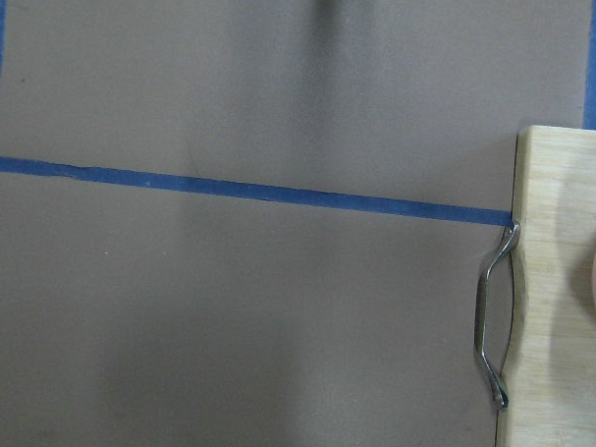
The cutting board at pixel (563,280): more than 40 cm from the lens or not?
No.

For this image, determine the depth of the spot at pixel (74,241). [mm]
300 mm.

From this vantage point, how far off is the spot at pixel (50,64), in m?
0.304 m.

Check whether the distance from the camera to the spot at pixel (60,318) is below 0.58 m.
Yes.

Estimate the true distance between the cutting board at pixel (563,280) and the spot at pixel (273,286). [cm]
18.2 cm.

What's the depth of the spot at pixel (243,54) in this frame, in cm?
30.3 cm.

